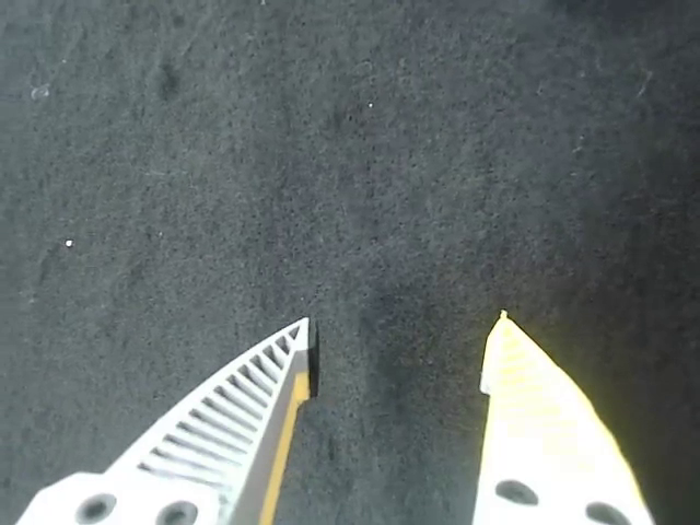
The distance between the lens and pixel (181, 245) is 15.7 cm.
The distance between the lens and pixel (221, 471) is 7.9 cm.
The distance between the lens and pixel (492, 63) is 13.2 cm.
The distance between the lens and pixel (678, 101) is 12.1 cm.
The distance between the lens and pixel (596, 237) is 12.6 cm.
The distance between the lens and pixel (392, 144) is 14.0 cm.
